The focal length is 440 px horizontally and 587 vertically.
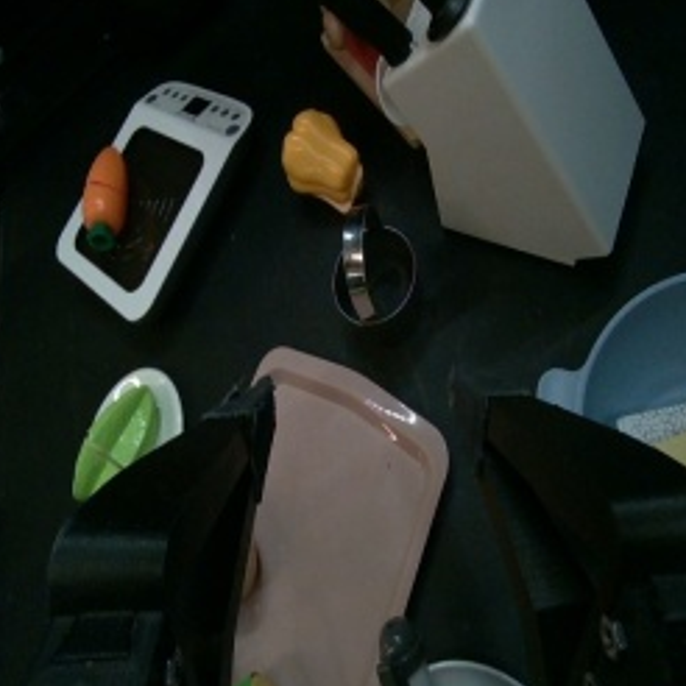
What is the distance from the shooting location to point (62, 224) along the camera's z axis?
0.516 metres

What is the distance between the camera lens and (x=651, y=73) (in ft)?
1.004

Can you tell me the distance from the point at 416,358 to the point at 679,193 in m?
0.183

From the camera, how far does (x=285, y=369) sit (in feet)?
1.087

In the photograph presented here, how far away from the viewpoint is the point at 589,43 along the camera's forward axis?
9.61 inches

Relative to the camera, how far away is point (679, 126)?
0.287 metres

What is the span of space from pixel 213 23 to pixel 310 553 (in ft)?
1.593

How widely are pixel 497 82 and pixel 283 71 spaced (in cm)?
30.2

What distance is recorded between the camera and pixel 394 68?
0.240 metres

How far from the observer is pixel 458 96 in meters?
0.230

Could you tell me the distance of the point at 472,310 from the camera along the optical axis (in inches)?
11.81

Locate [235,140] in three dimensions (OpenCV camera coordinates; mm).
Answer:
(-98, -139, 398)

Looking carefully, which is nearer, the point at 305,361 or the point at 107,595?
the point at 107,595

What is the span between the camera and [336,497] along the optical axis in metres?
0.295

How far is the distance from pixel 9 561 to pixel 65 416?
10.1 centimetres

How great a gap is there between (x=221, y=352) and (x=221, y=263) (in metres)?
0.069

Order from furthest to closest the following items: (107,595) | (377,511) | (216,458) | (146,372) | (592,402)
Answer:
(146,372) > (377,511) > (592,402) > (216,458) > (107,595)

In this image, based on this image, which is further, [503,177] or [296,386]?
[296,386]

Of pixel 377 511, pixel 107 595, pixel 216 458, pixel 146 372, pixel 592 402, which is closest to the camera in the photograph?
pixel 107 595

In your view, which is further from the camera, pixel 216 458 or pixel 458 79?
pixel 458 79

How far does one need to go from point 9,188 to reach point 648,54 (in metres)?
0.731

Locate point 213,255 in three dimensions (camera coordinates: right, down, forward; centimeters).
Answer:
(-12.1, -6.1, 40.8)

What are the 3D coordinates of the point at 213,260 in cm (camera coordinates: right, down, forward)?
(-12.0, -5.7, 40.5)
